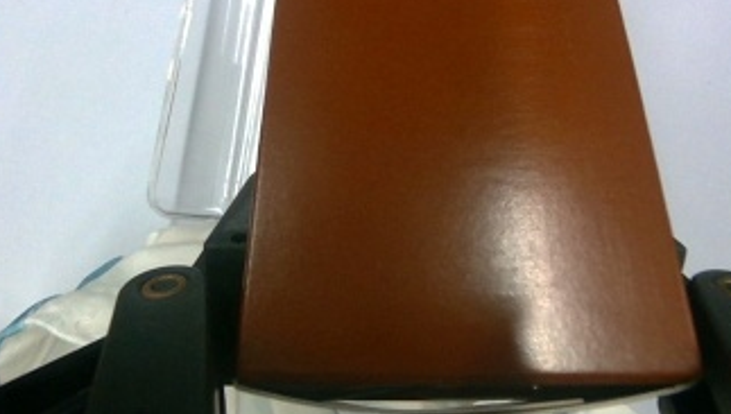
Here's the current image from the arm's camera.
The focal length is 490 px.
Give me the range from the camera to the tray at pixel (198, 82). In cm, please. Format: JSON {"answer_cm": 28.9}
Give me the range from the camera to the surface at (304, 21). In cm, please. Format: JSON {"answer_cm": 8.4}
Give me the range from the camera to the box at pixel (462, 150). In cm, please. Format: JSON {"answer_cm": 7.6}
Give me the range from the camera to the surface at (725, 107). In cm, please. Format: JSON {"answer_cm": 24.5}
